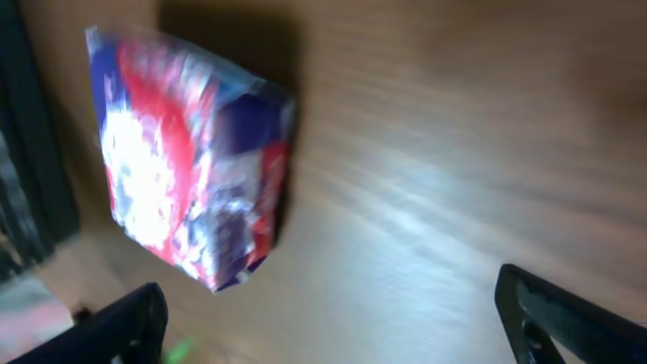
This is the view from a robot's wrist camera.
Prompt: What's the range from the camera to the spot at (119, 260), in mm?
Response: 400 mm.

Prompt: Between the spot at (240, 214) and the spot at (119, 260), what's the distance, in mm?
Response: 318 mm.

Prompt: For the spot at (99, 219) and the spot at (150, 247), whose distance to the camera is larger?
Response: The spot at (99, 219).

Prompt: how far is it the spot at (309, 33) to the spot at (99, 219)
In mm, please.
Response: 360 mm.

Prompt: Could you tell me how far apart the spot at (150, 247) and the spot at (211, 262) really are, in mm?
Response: 49 mm.

